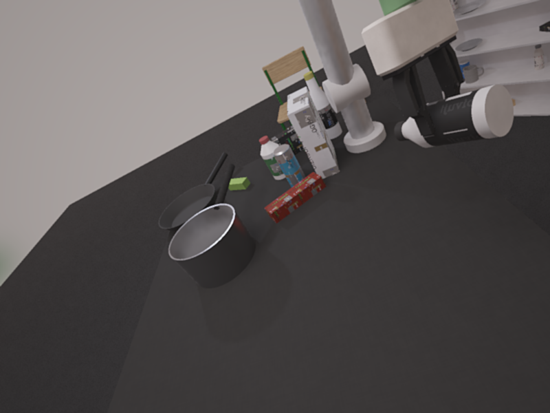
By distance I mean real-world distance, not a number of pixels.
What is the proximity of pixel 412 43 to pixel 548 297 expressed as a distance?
399mm

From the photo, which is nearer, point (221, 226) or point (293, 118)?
point (293, 118)

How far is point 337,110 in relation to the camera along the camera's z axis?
0.942 meters

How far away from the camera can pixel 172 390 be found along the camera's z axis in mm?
664

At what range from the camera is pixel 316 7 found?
2.552 feet

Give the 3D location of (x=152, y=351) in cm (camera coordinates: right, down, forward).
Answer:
(-28.4, 33.7, 77.7)

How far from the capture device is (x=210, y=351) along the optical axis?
69.5 centimetres

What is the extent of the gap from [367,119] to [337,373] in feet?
2.296

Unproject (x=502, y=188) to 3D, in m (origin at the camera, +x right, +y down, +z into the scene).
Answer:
(1.248, -0.100, 1.829)

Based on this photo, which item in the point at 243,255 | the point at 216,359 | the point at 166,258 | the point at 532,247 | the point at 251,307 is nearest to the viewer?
the point at 532,247

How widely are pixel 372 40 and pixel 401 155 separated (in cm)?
54.9

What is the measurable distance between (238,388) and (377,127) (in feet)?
2.574

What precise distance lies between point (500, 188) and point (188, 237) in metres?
1.744

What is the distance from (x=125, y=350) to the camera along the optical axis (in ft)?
7.566

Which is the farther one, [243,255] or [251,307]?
[243,255]

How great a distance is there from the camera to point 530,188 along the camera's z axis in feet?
5.713

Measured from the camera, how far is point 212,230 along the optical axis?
3.214 feet

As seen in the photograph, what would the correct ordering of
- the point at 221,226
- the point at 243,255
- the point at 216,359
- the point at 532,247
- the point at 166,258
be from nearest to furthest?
the point at 532,247 → the point at 216,359 → the point at 243,255 → the point at 221,226 → the point at 166,258

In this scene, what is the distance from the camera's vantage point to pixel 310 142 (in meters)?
0.929

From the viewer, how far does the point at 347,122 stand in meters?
0.985

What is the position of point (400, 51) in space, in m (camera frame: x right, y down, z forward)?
(0.148, -0.182, 0.393)

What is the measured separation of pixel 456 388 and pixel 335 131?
0.867m
